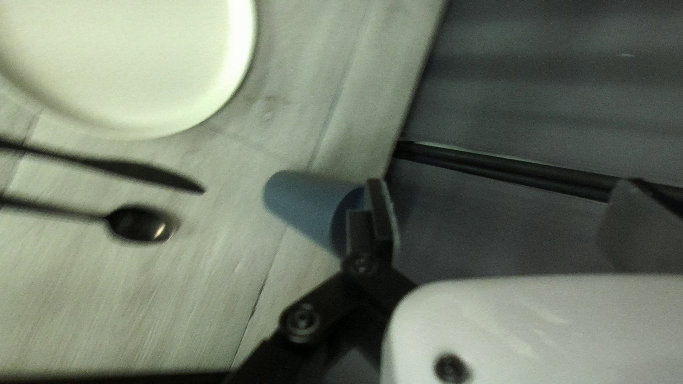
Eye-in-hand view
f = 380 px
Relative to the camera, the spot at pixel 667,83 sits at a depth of nineteen inches.
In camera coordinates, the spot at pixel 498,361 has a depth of three inches.
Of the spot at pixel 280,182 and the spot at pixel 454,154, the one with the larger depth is the spot at pixel 454,154.
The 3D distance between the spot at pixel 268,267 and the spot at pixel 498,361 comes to twenty inches.
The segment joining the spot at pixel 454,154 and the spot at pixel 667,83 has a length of twelve inches.
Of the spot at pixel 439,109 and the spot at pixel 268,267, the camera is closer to the spot at pixel 268,267.
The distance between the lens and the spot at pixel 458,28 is twenty-eight inches.
